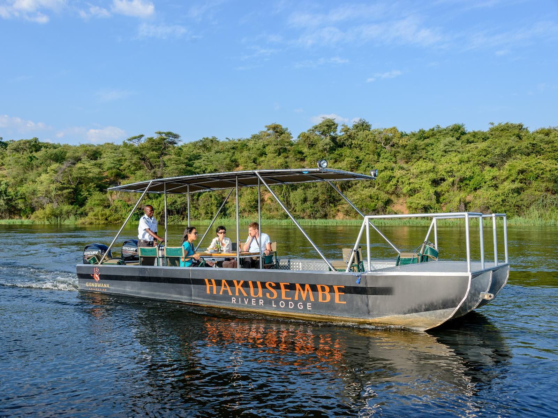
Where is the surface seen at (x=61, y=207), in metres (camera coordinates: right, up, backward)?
(-28.09, 0.16, -61.03)

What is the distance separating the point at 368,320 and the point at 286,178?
12.0 feet

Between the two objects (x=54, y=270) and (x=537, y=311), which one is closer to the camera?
(x=537, y=311)

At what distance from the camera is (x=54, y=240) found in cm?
2728

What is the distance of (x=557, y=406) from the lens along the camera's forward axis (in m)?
4.79

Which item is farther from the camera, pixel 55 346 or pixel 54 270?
pixel 54 270

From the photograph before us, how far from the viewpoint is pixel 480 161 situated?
53812 millimetres

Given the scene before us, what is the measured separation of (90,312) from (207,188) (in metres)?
3.81

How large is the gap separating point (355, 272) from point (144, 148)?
70.0m

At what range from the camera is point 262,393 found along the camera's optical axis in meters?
5.26

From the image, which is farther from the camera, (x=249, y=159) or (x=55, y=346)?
(x=249, y=159)

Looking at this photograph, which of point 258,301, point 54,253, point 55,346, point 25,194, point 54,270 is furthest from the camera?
point 25,194

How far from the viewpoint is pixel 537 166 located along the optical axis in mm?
48625

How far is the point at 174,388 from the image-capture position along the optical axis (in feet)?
17.8

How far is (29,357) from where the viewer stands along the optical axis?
6.48m

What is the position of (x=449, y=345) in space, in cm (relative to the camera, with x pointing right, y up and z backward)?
(246, -197, -682)

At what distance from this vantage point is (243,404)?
196 inches

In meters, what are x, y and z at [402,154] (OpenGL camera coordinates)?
(16.65, 7.33, -63.44)

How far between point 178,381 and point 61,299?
6170 mm

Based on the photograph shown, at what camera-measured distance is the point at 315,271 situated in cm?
793

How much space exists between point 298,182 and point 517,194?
149 ft

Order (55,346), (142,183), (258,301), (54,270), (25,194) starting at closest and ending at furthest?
(55,346) → (258,301) → (142,183) → (54,270) → (25,194)

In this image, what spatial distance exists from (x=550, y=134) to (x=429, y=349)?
5846 cm
